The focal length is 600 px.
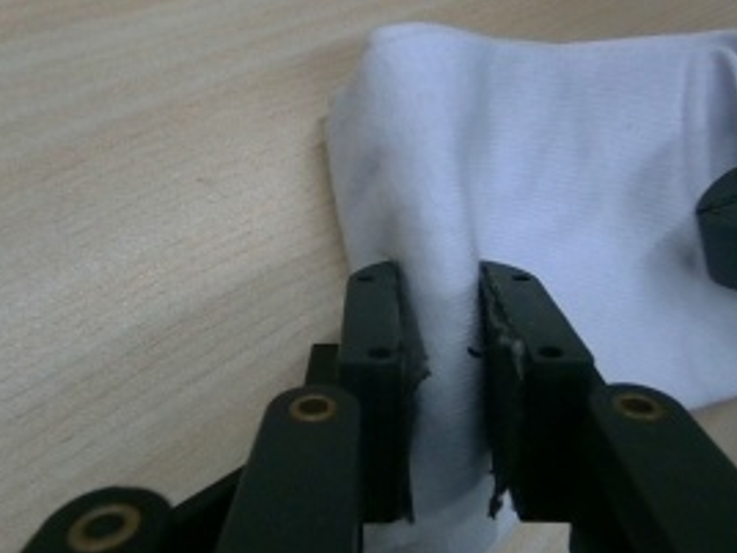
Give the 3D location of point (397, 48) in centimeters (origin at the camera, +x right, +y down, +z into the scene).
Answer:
(0.5, -3.7, 9.7)

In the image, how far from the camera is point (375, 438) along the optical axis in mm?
75

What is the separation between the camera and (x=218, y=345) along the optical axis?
105 mm

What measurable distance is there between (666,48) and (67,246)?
0.140m

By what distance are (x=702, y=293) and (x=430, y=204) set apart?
3.20 inches

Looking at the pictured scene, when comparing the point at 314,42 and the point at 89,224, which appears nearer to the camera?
the point at 89,224

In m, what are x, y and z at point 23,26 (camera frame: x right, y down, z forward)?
(-0.063, -0.046, 0.110)

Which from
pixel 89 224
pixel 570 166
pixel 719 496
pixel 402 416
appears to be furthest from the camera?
pixel 570 166

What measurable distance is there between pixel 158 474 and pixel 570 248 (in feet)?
0.290

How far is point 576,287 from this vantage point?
0.394 ft

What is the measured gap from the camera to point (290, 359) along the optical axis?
10.9cm

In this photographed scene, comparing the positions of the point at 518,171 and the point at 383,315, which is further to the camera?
the point at 518,171

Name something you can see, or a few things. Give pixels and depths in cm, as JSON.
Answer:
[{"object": "white folded cloth", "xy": [578, 147], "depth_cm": 13.2}]

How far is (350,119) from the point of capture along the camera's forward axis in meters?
0.101

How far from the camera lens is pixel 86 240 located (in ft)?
0.338

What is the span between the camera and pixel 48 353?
0.095 m

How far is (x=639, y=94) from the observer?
0.144 meters

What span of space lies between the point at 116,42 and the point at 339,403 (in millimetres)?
89
